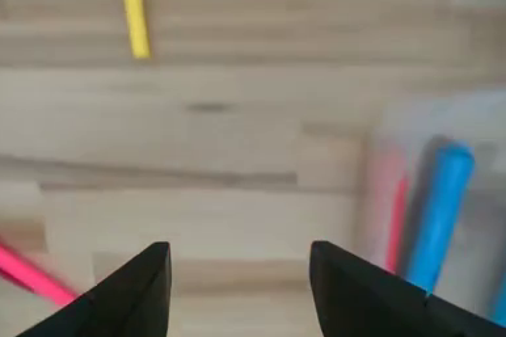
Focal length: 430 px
Prompt: Cropping in from just one edge, from which edge, bottom or top, would the pink marker @ (21, 269) survive longer than the yellow marker @ (133, 4)?
[A] bottom
[B] top
Response: B

Prompt: Which is nearer to bumping into the bottom border of the picture: the yellow marker @ (133, 4) or the pink marker @ (21, 269)?
[A] the pink marker
[B] the yellow marker
Response: A

Prompt: If this photo were flipped top-to-bottom, which side of the yellow marker @ (133, 4) would the pink marker @ (21, 269) be on: left or right?
[A] left
[B] right
Response: A

Prompt: Reading the image from its right edge, does the pink marker @ (21, 269) come later than the yellow marker @ (133, 4)?
[A] yes
[B] no
Response: A

